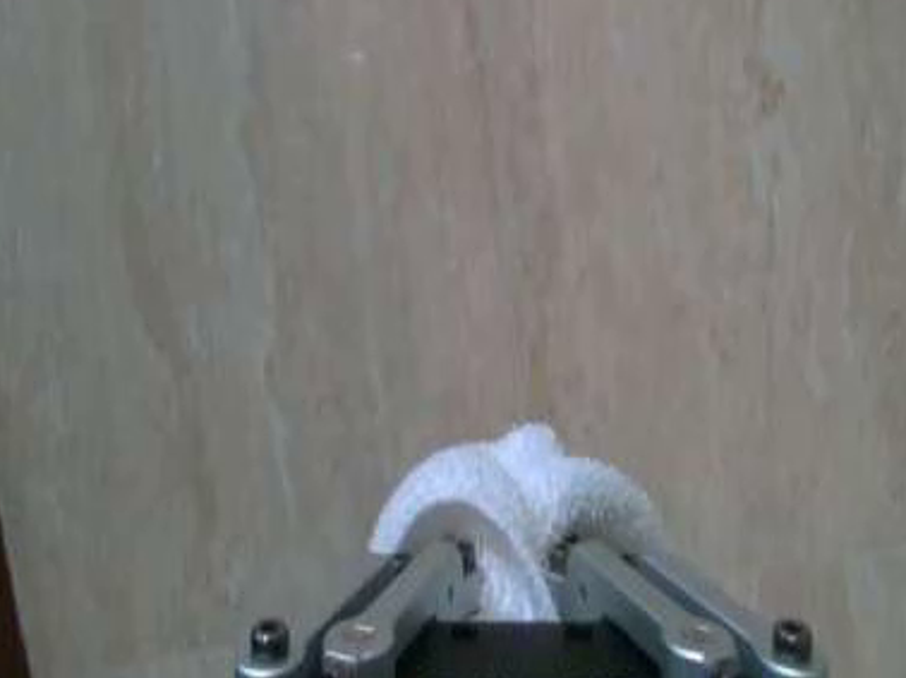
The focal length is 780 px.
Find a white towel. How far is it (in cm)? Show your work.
Pixel: (511, 494)
Opposite edges: (480, 593), (567, 455)
Size in pixels = √((567 - 480)² + (593 - 455)²) = 163 px
Actual size ≈ 3.5 cm
Distance = focal length × actual size / size in pixels = 780 × 3.5 / 163 = 16.7 cm
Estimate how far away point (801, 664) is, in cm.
12.7
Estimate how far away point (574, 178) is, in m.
0.33
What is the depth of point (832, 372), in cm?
33.4
